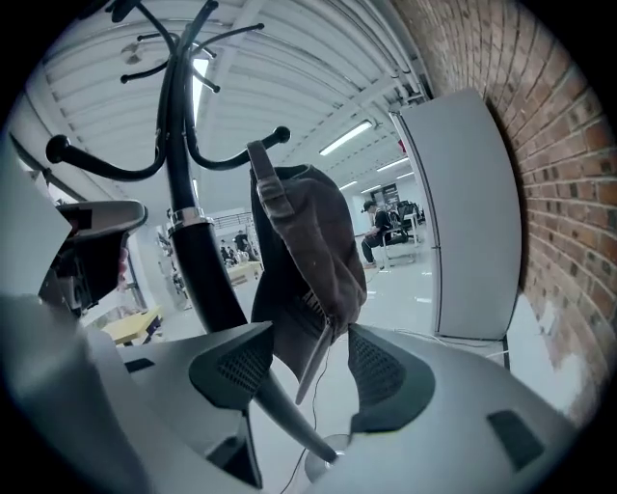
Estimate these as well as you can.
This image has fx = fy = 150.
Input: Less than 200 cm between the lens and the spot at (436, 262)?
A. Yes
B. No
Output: A. Yes
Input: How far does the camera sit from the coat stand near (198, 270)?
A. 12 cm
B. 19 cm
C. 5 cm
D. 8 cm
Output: A. 12 cm
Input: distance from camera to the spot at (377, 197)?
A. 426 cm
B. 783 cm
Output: A. 426 cm
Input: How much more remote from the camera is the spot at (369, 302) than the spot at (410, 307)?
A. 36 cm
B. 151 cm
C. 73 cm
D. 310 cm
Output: A. 36 cm
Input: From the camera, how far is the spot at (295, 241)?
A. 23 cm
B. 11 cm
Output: B. 11 cm
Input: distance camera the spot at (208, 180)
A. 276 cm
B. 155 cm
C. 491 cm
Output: A. 276 cm
